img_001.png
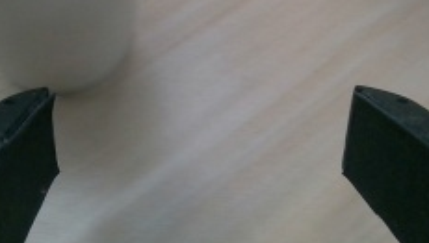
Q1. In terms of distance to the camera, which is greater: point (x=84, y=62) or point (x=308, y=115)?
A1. point (x=308, y=115)

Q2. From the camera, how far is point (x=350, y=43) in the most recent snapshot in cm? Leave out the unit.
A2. 19.0

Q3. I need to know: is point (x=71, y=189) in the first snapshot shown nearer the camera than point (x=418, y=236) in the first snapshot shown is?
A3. no

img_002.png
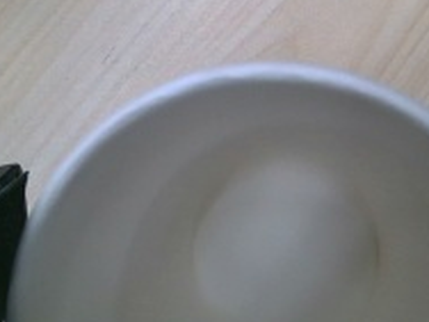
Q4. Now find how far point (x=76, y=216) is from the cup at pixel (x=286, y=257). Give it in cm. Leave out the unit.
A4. 5.3

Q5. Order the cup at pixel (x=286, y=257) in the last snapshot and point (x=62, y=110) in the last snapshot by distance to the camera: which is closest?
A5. cup at pixel (x=286, y=257) in the last snapshot

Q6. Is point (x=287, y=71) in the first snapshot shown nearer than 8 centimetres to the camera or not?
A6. no

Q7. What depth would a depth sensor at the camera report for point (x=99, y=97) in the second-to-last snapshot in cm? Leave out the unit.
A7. 16.1

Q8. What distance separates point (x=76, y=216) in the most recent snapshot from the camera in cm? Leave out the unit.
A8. 8.6

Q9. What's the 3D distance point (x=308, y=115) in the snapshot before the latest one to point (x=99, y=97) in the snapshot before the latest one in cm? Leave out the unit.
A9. 8.6

